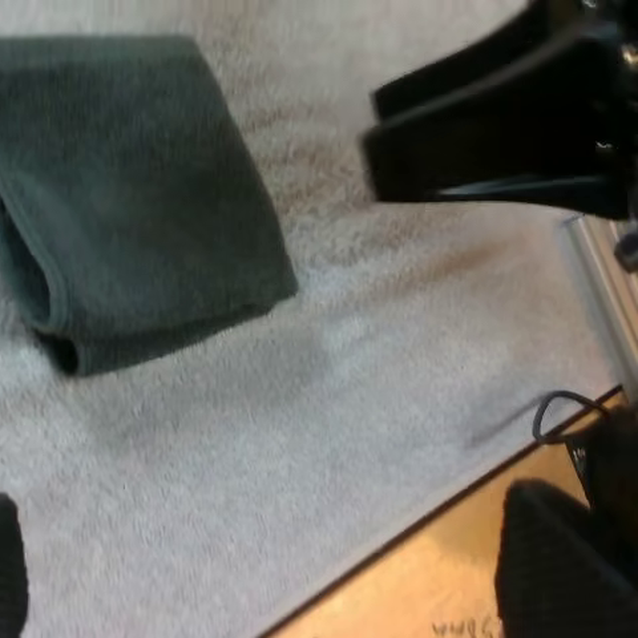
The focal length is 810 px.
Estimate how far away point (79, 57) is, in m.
0.368
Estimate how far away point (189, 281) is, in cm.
39.1
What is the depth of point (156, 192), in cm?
40.2
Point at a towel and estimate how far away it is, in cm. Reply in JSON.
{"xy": [96, 158], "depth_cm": 38.9}
